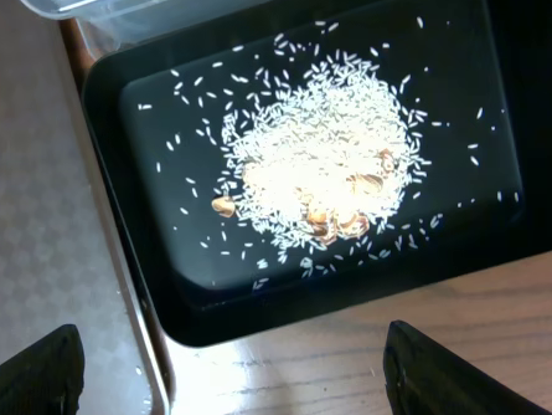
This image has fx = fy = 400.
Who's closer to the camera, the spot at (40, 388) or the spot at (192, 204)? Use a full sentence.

Of the spot at (40, 388) and the spot at (192, 204), the one in front from the camera's view is the spot at (40, 388).

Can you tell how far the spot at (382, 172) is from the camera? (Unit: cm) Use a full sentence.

The spot at (382, 172) has a depth from the camera of 28.5 centimetres.

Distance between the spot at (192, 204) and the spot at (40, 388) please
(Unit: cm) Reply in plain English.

Straight-line distance, the spot at (192, 204) to the spot at (40, 388): 21.0 centimetres.

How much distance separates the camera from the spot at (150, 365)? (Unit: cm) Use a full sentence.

Along the camera's viewing axis, the spot at (150, 365) is 29.0 centimetres out.

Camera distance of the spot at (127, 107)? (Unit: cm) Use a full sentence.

From the viewpoint of this photo, the spot at (127, 107) is 26.2 centimetres away.

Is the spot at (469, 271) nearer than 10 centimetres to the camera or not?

No.

